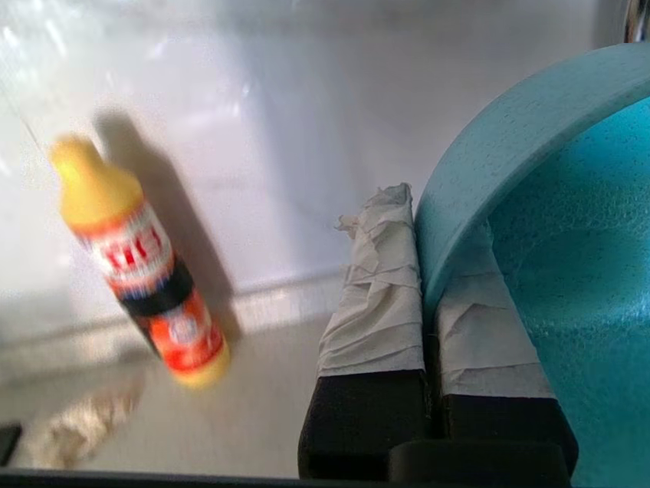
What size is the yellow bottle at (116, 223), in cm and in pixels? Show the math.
Physical span ≈ 25.7 cm
Endpoints: (59, 140), (221, 374)
Apparent span = √((221 − 59)² + (374 − 140)²) = 285 px
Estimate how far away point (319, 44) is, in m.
0.40
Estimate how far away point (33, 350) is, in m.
0.52
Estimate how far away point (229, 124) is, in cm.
43.0
